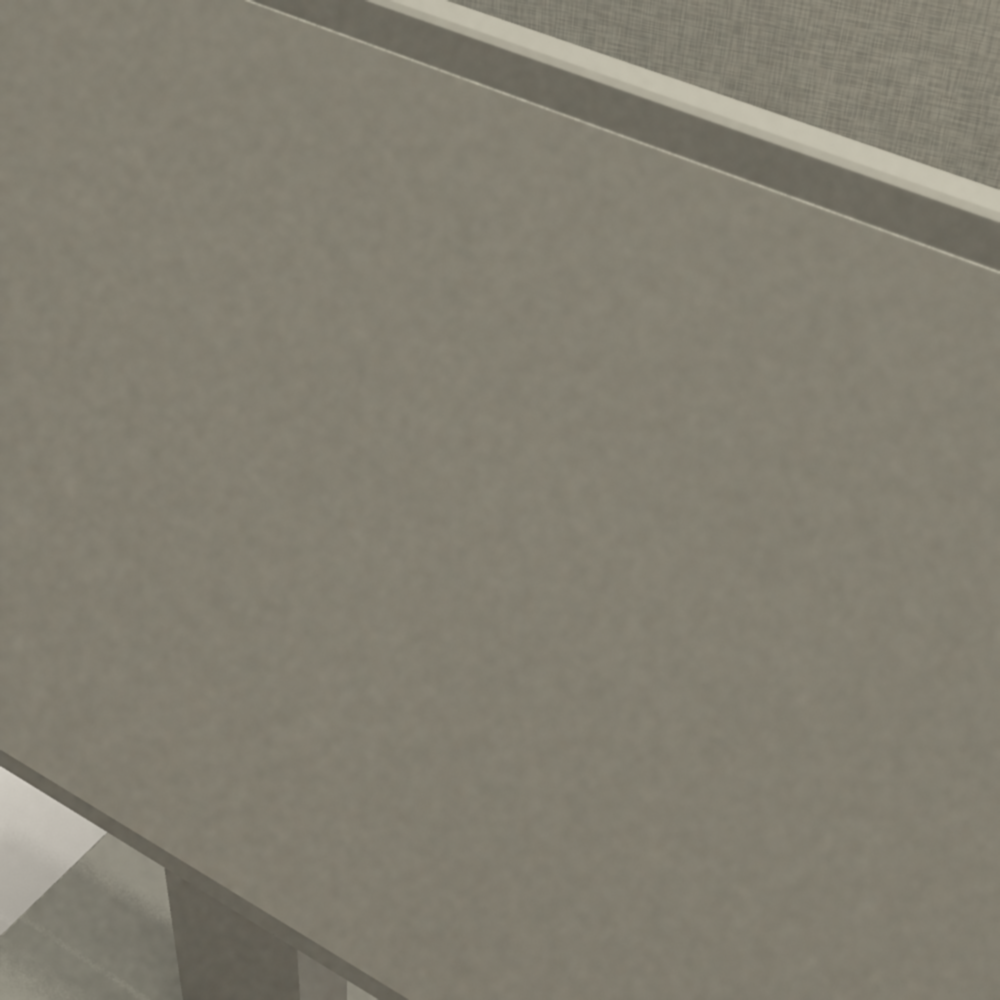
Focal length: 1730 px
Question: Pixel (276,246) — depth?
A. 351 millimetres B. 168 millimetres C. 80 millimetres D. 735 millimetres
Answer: A

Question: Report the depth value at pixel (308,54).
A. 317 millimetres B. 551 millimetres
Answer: A

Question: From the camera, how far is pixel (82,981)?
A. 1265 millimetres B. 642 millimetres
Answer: B

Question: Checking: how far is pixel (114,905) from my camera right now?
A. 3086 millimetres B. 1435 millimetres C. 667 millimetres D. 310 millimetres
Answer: C

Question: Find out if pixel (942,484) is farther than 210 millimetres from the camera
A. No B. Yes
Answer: B

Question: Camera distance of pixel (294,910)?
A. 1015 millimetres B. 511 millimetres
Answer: B

